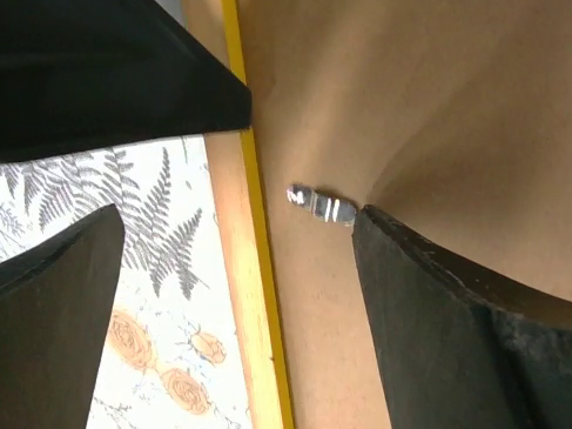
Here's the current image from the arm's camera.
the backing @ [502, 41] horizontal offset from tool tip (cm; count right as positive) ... +6.7
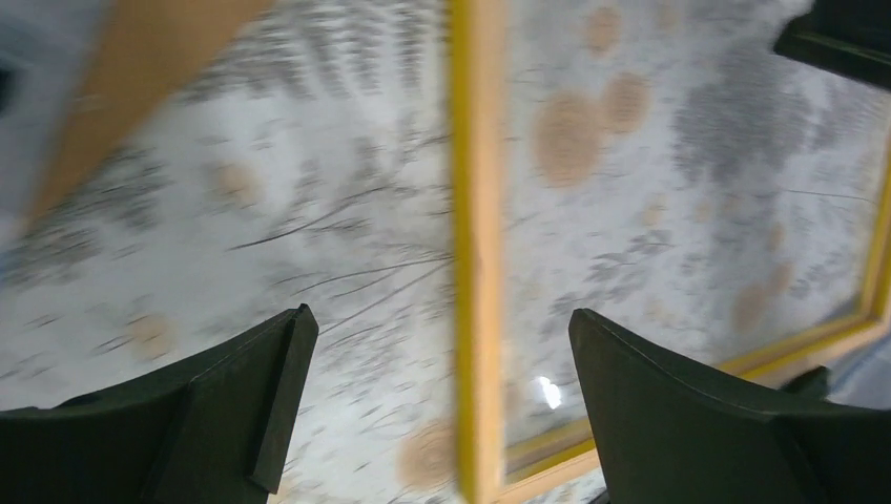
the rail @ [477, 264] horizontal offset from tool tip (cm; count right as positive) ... +1.5
